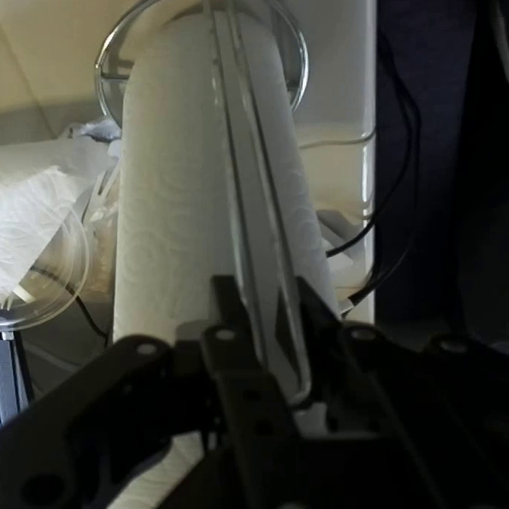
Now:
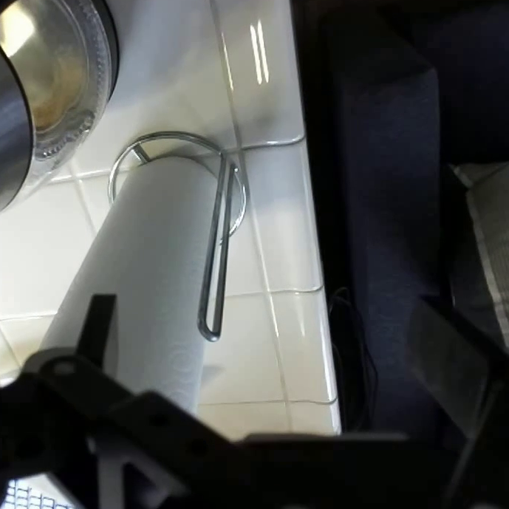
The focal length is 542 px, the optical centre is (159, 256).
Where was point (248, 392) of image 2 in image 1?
hidden
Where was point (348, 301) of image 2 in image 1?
hidden
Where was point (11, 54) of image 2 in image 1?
out of view
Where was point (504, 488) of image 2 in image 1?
on the gripper
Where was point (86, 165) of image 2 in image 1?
out of view
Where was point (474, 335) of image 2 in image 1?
on the gripper
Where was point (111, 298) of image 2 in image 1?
on the gripper
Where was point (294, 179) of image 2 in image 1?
out of view
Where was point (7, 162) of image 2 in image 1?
out of view
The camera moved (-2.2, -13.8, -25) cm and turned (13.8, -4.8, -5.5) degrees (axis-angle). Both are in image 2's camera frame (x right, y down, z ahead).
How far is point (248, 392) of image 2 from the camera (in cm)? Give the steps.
Match in image 1: hidden, so can't triangulate
Depth by eye ≈ 61.6 cm
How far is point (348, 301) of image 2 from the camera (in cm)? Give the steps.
Match in image 1: hidden, so can't triangulate
Depth by eye ≈ 90.7 cm
